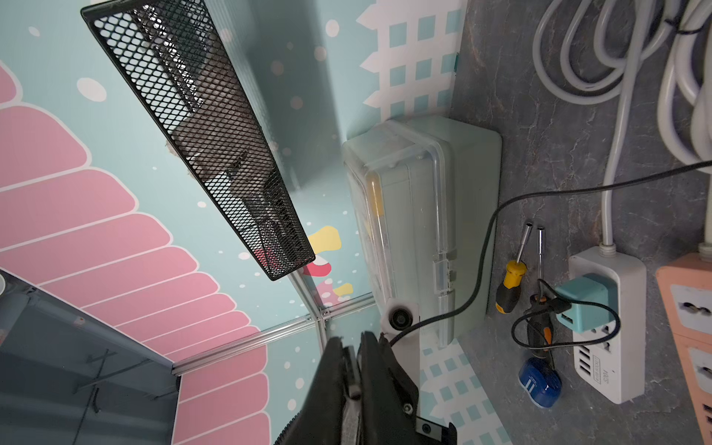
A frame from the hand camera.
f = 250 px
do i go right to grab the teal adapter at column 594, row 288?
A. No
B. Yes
B
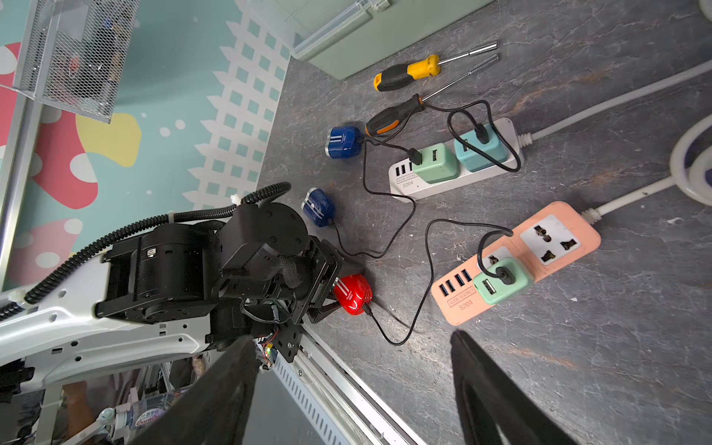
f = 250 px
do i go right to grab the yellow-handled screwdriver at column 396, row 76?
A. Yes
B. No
A
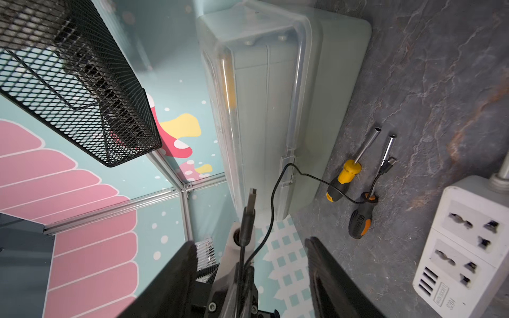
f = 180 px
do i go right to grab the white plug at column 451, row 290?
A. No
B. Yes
B
